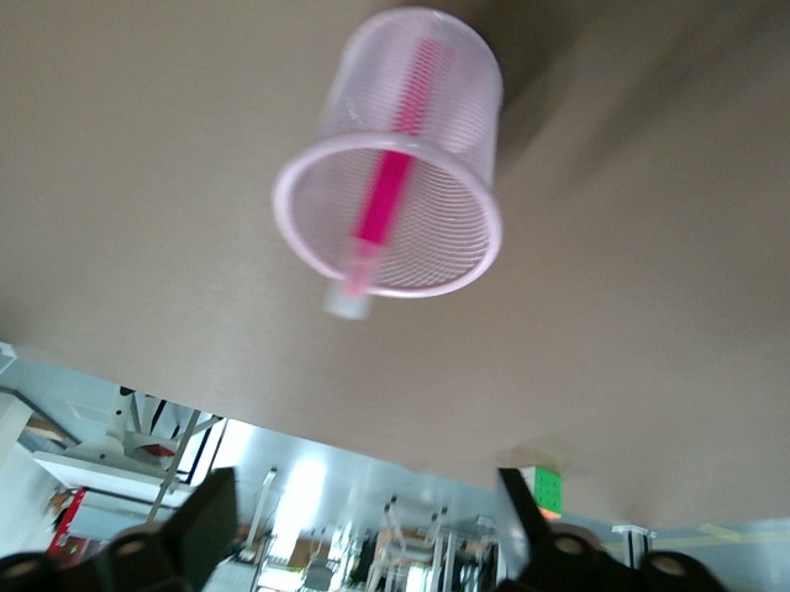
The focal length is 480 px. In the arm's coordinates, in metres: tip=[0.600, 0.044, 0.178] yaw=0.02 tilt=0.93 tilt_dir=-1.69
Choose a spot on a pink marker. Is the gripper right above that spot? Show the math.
Pink marker: pixel (385, 209)
Going straight down, the gripper lands at: (419, 225)
Offset right in the image ≈ -0.013 m
Offset up in the image ≈ 0.020 m
Image right, in the arm's axes = (cos(yaw), sin(yaw)) = (cos(0.02), sin(0.02)) = (1.000, 0.020)
Image up, in the arm's axes = (-sin(yaw), cos(yaw)) = (-0.020, 1.000)
Move = offset right × image right + offset up × image up = -0.013 × (1.000, 0.020) + 0.020 × (-0.020, 1.000) = (-0.013, 0.020) m
Target = tip + move = (0.600, 0.044) + (-0.013, 0.020) = (0.587, 0.064) m
Length of the move = √((-0.013)² + 0.020²) = 0.024 m
Lined up (within 0.02 m)? 0.024 ≥ 0.02, so no
